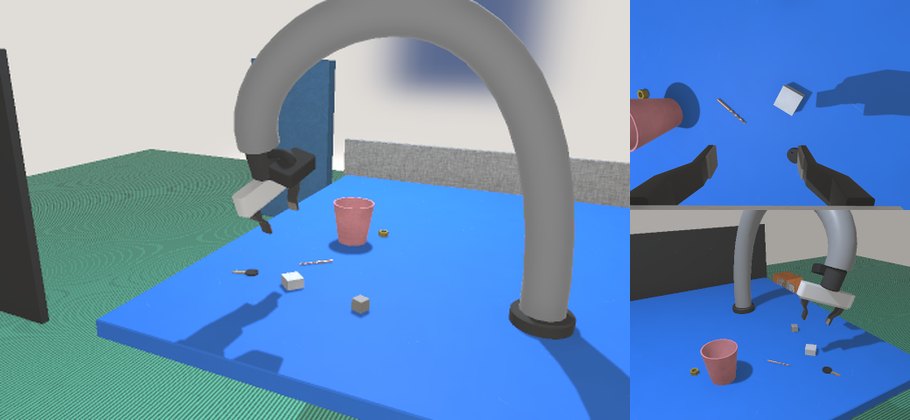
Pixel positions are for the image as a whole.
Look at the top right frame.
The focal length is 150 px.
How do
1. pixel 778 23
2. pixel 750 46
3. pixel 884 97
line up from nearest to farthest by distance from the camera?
1. pixel 884 97
2. pixel 778 23
3. pixel 750 46

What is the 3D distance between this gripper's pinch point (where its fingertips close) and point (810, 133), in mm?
118

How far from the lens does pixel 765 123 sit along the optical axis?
235 millimetres

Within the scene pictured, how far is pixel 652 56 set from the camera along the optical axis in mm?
290

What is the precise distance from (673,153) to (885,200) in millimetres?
390

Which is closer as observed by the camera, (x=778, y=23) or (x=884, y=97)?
(x=884, y=97)

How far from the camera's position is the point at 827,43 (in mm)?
182

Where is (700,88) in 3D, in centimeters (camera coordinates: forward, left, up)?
(26.5, 12.4, 3.0)

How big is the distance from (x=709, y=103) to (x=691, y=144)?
0.10 meters

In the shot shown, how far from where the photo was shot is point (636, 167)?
1.304 ft

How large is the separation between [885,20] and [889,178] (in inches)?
7.45

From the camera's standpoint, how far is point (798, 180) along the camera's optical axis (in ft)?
0.77

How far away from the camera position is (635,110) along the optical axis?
218 mm

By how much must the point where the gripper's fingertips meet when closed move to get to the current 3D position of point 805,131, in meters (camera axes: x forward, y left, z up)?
(0.098, -0.062, 0.001)

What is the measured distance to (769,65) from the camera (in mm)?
213

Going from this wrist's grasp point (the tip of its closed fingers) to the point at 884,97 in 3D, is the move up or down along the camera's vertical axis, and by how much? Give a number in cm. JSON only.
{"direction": "up", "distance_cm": 4.9}

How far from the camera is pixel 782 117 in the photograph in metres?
0.22

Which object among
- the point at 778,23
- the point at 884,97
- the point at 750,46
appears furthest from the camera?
the point at 750,46

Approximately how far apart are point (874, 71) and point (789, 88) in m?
0.10

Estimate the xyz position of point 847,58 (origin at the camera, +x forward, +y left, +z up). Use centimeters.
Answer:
(17.8, -9.3, 5.6)

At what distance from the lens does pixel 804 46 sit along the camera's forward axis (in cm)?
19.1

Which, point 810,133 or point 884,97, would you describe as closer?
point 884,97

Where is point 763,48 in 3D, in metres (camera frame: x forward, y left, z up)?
(0.211, 0.009, 0.079)

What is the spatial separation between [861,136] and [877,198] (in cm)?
8.9

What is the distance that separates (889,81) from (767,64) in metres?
0.15
